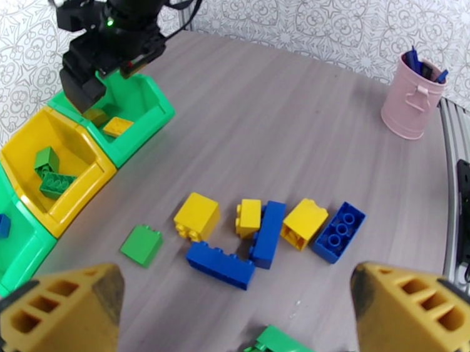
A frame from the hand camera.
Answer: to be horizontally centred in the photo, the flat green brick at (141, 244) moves right.
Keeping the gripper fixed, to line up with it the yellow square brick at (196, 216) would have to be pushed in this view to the right.
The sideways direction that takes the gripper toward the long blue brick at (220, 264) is left.
